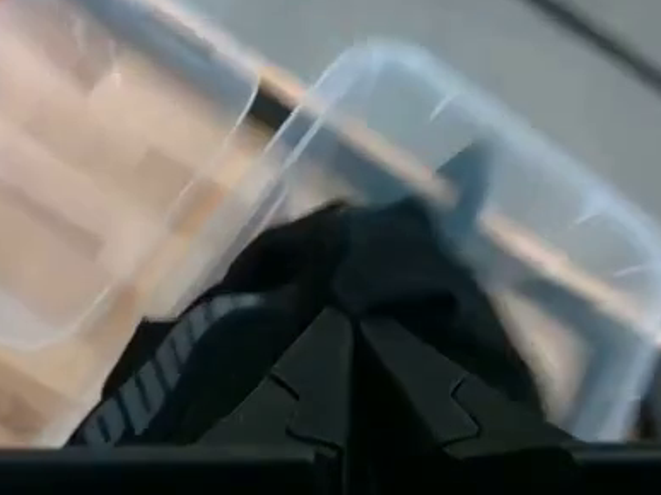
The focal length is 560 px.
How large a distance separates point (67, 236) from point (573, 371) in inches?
14.05

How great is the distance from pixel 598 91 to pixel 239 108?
1.427 meters

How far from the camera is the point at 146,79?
0.378 m

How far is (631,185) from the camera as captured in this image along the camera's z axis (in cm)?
148.3

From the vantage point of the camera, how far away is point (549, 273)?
0.397 metres

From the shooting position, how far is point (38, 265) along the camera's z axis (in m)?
0.338

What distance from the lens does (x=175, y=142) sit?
0.374 meters

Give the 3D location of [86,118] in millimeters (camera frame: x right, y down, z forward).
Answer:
(-164, -86, 364)

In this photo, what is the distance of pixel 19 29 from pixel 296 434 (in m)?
0.408

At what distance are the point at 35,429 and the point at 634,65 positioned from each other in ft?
5.676

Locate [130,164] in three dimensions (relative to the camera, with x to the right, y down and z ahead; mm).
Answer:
(-133, -55, 363)

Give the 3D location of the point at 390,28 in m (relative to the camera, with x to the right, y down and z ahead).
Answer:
(0.153, -0.567, 1.433)

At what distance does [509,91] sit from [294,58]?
22.48 inches

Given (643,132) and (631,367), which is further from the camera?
(643,132)

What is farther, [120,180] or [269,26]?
[269,26]

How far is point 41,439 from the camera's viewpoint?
31.8 cm

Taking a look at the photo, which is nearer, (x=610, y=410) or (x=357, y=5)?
(x=610, y=410)

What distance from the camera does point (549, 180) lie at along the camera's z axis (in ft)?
0.884

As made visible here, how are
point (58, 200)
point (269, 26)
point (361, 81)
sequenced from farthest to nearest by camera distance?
point (269, 26) > point (58, 200) > point (361, 81)

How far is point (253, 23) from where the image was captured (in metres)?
1.348

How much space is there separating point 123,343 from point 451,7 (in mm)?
1419

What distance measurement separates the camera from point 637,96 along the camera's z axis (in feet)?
5.092

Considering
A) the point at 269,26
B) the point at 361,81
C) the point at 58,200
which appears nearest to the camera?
the point at 361,81
